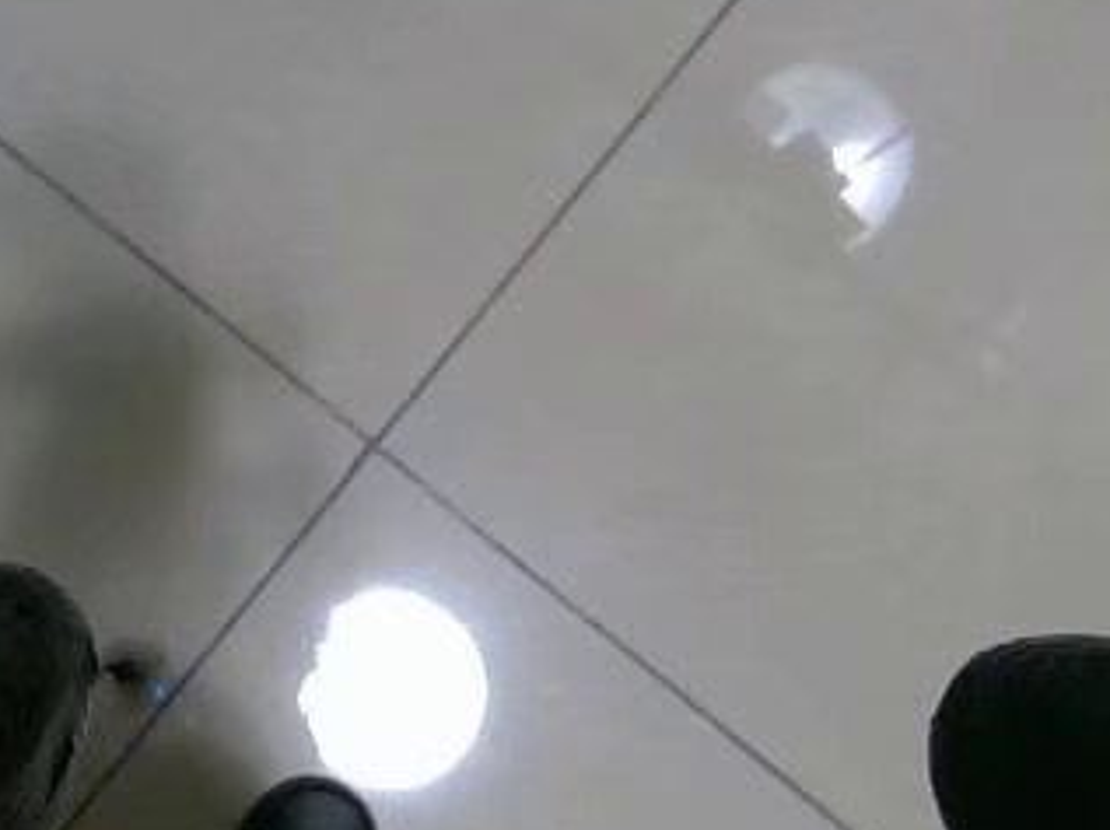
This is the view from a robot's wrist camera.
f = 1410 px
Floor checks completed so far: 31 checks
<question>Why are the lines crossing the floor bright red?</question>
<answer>They aren't red; they're dark grey.</answer>
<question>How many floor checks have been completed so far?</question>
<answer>31 checks have been completed so far.</answer>
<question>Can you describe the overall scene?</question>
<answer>The camera looks down at a shiny, greyish tiled floor with thin lines crossing between the tiles. Two bright reflections show on the floor, one of them round and the other partly cut off. Dark, rounded shapes come in at the lower edges of the view.</answer>
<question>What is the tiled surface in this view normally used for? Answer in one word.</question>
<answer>Walking</answer>
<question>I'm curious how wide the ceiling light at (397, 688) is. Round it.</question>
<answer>Maybe 9 centimeters.</answer>
